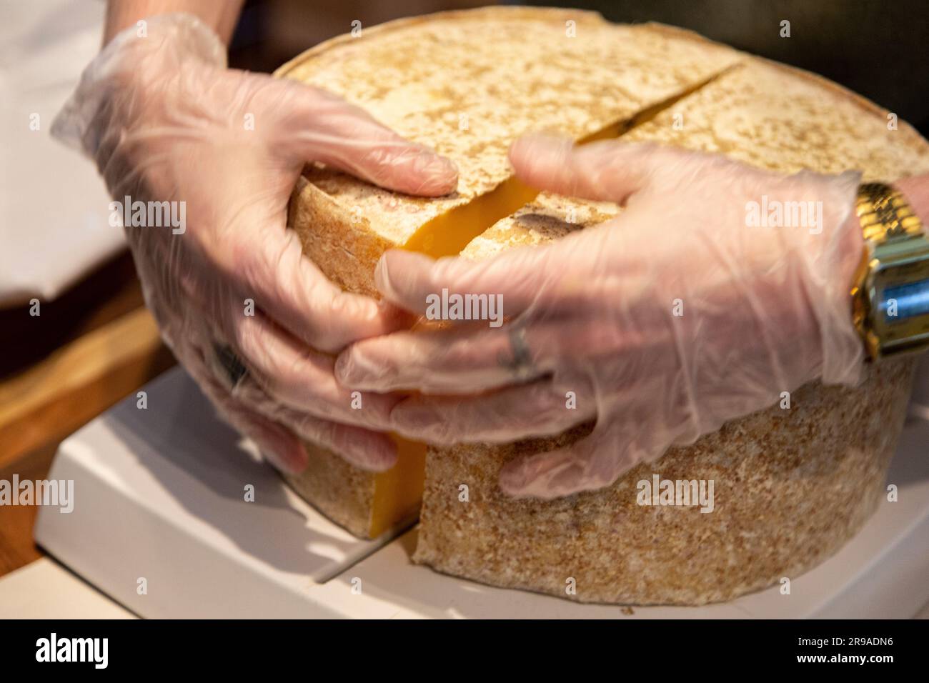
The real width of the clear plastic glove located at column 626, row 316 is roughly 4.2 inches.
